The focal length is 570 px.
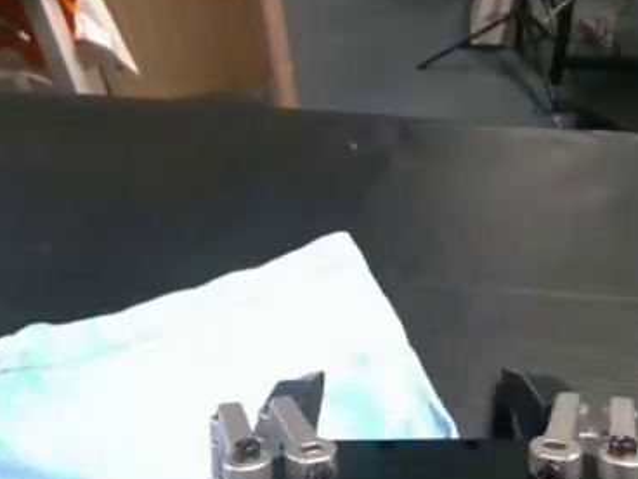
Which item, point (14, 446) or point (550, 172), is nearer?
point (14, 446)

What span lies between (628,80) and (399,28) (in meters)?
1.02

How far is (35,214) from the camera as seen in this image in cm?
33.8

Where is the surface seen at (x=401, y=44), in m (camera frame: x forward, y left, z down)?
(2.399, -0.354, -0.824)

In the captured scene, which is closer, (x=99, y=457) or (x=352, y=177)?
(x=99, y=457)

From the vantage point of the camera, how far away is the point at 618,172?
12.28 inches

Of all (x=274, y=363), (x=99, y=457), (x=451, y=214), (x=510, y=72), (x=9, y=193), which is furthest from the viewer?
(x=510, y=72)

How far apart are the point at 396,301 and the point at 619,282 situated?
106mm

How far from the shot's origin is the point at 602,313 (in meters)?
0.24

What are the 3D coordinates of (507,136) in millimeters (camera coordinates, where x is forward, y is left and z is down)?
(350, -119, -65)

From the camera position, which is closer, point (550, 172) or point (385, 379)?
point (385, 379)

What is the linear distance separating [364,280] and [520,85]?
6.516ft

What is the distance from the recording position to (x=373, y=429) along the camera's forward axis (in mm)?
226

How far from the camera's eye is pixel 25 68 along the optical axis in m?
1.13

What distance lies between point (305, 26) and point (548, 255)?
2.56m

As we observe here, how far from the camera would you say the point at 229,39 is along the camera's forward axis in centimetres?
183.6

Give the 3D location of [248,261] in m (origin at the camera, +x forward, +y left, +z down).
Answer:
(0.291, 0.034, 0.011)

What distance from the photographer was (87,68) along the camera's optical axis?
1.14m

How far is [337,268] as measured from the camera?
0.27 m

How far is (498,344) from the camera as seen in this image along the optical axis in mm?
236

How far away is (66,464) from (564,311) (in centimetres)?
21.6

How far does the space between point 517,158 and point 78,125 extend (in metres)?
0.29

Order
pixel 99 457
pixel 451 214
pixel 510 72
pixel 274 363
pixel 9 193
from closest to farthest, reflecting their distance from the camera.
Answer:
1. pixel 99 457
2. pixel 274 363
3. pixel 451 214
4. pixel 9 193
5. pixel 510 72
